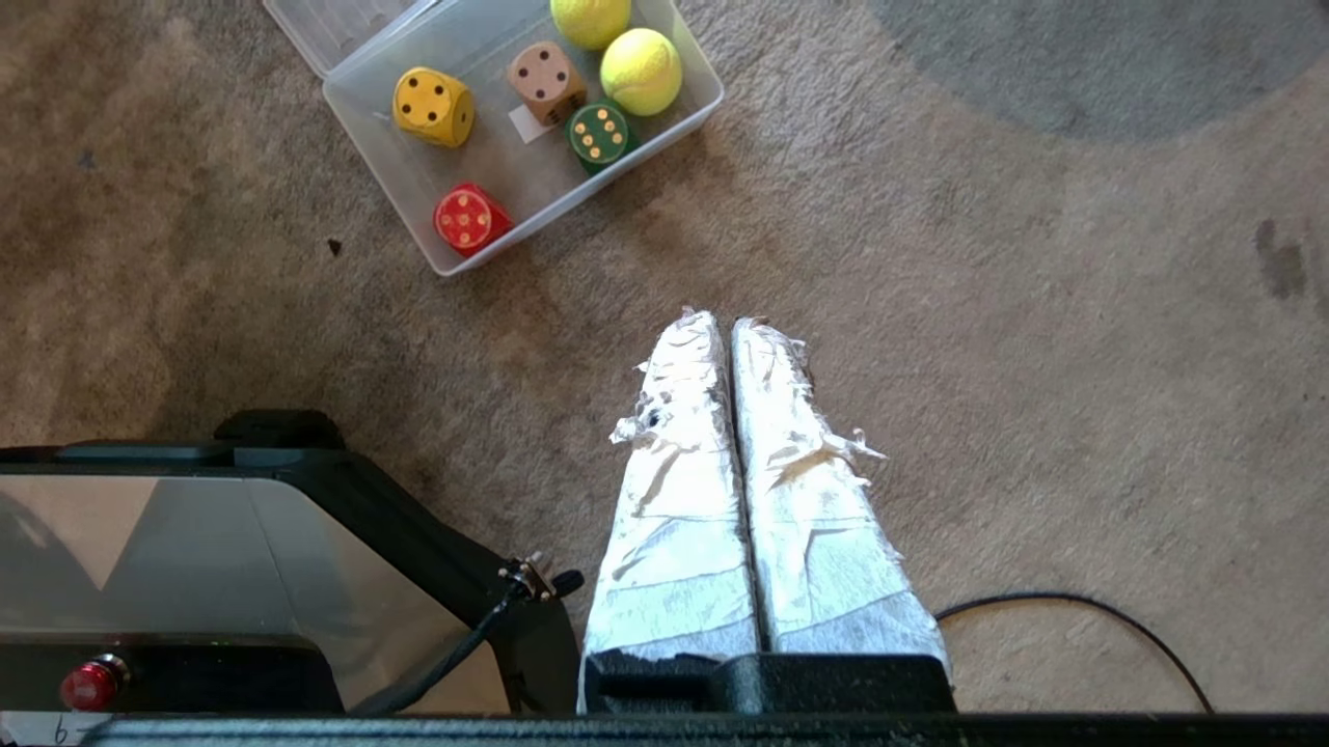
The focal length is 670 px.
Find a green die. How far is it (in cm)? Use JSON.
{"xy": [602, 138], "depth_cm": 54.0}
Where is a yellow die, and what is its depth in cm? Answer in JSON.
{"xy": [431, 100], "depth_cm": 53.7}
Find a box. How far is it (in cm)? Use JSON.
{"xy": [361, 39], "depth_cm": 58.8}
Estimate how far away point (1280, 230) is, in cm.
60.5
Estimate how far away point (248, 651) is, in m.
0.413
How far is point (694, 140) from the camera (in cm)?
59.3
